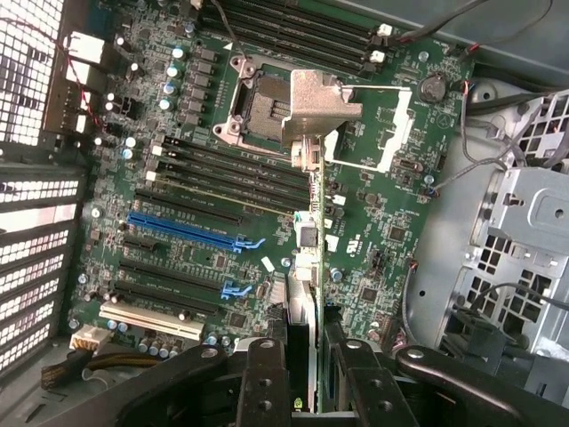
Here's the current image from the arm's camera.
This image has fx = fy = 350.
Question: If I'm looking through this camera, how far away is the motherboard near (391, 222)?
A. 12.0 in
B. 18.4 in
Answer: A. 12.0 in

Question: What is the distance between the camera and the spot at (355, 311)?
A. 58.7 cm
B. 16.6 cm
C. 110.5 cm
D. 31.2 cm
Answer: D. 31.2 cm

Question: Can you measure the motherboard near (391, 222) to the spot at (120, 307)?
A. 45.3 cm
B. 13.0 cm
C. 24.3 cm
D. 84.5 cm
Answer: C. 24.3 cm

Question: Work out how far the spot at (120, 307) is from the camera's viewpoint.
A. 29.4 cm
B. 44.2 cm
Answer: A. 29.4 cm

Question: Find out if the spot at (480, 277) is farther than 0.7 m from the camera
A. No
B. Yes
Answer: A. No

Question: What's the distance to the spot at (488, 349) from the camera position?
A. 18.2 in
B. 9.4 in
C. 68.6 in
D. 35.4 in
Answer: B. 9.4 in

